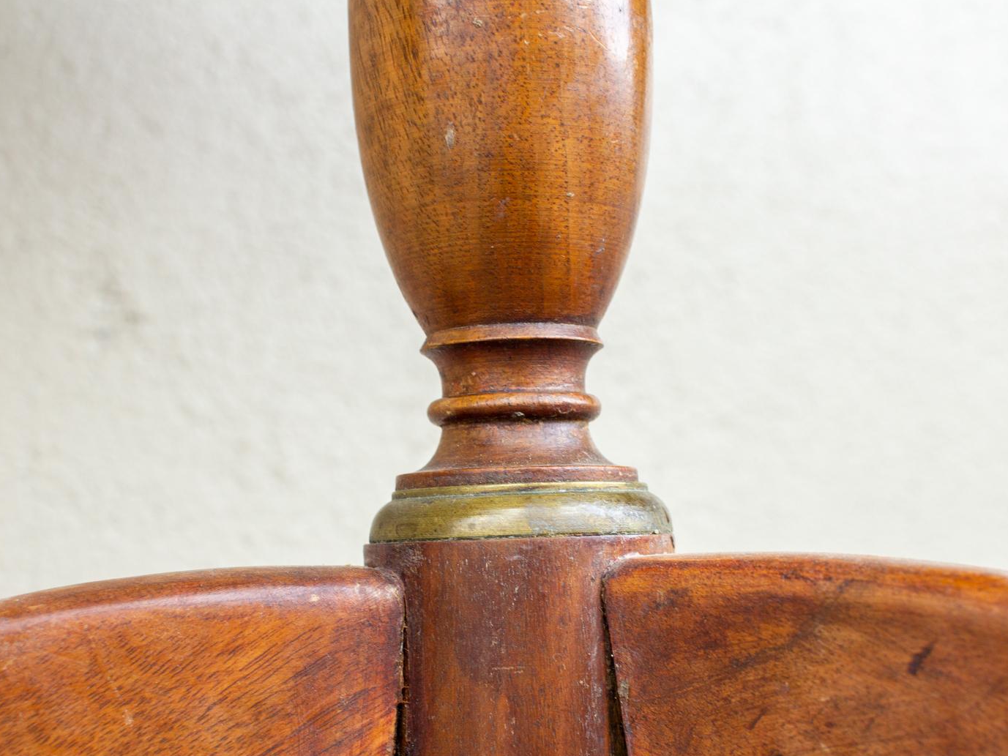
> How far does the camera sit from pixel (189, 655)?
414mm.
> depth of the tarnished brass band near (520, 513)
430mm.
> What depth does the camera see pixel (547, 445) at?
448mm.
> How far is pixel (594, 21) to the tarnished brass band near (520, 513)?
106mm.
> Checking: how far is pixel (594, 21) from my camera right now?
427mm.
